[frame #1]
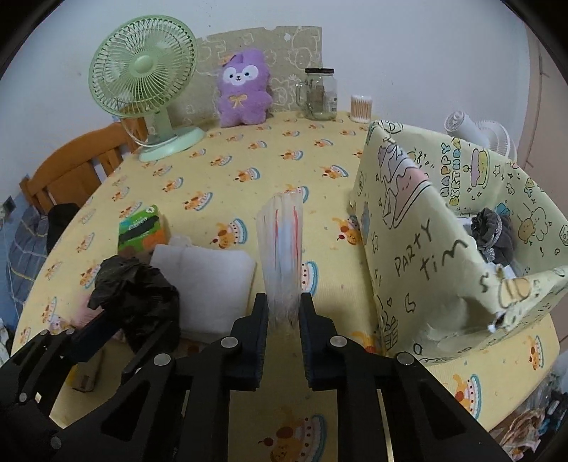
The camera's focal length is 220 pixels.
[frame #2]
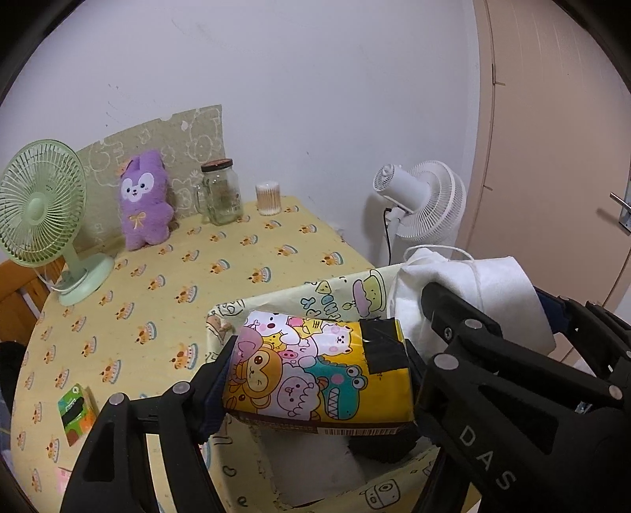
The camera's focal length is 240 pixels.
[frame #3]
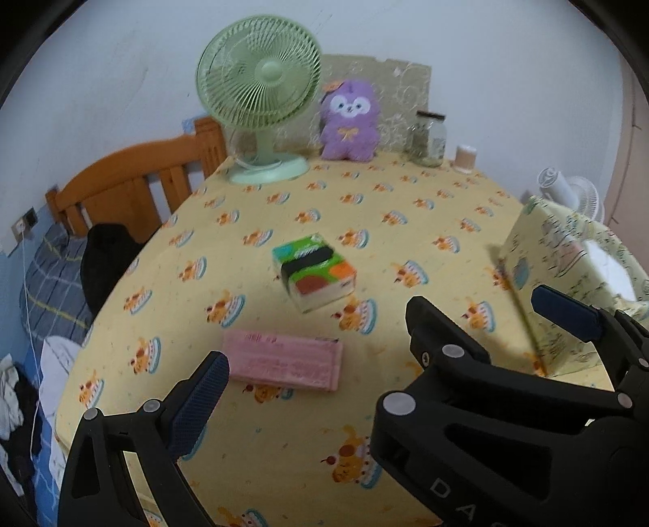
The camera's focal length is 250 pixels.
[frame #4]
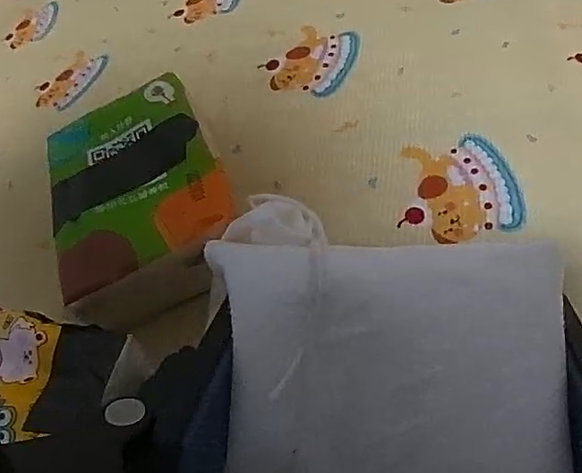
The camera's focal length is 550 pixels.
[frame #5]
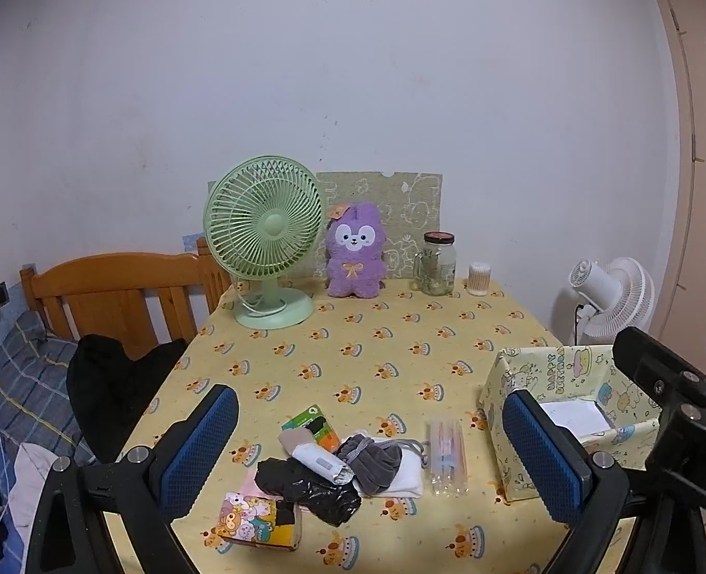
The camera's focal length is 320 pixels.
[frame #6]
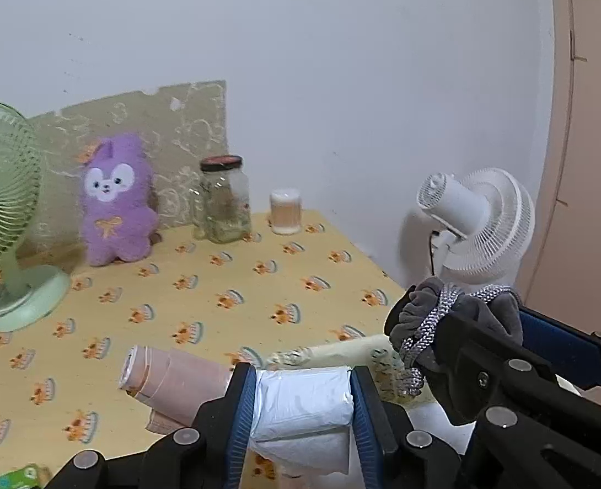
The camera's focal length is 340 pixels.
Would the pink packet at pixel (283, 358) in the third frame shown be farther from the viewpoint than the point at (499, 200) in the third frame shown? No.
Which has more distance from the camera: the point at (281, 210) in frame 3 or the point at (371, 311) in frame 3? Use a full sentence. Between the point at (281, 210) in frame 3 and the point at (371, 311) in frame 3, the one that lies farther from the camera is the point at (281, 210) in frame 3.
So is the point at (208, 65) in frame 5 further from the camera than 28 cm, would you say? Yes.
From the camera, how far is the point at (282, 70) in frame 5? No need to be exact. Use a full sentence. The point at (282, 70) in frame 5 appears at a camera distance of 63 cm.
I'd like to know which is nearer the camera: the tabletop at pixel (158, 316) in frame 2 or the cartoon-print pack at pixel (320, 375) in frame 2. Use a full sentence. From the camera's viewpoint, the closer of the tabletop at pixel (158, 316) in frame 2 and the cartoon-print pack at pixel (320, 375) in frame 2 is the cartoon-print pack.
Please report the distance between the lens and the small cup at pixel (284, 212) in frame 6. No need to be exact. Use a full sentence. The camera sees the small cup at pixel (284, 212) in frame 6 at a depth of 59 cm.
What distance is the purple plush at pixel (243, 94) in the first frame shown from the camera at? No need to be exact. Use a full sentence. The camera sees the purple plush at pixel (243, 94) in the first frame shown at a depth of 42 cm.
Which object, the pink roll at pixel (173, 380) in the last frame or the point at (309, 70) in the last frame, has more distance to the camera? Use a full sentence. Of the two, the pink roll at pixel (173, 380) in the last frame and the point at (309, 70) in the last frame, the farther is the point at (309, 70) in the last frame.
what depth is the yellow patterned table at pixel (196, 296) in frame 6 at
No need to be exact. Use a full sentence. The distance from the camera to the yellow patterned table at pixel (196, 296) in frame 6 is 43 cm.
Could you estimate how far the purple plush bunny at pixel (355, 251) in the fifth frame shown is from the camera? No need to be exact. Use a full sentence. The depth of the purple plush bunny at pixel (355, 251) in the fifth frame shown is 71 cm.
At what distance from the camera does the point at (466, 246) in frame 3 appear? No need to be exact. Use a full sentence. Along the camera's viewing axis, the point at (466, 246) in frame 3 is 28 cm out.
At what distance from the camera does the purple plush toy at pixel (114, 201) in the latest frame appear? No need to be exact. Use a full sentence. The purple plush toy at pixel (114, 201) in the latest frame has a depth from the camera of 49 cm.
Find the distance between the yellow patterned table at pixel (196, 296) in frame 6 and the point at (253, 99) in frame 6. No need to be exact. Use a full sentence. The real-world distance between the yellow patterned table at pixel (196, 296) in frame 6 and the point at (253, 99) in frame 6 is approximately 39 cm.
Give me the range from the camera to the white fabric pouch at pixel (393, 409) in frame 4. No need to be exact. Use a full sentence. The depth of the white fabric pouch at pixel (393, 409) in frame 4 is 9 cm.
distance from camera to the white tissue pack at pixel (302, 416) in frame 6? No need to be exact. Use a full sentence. The depth of the white tissue pack at pixel (302, 416) in frame 6 is 10 cm.
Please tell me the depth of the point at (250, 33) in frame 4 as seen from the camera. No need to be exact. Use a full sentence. The camera depth at the point at (250, 33) in frame 4 is 22 cm.
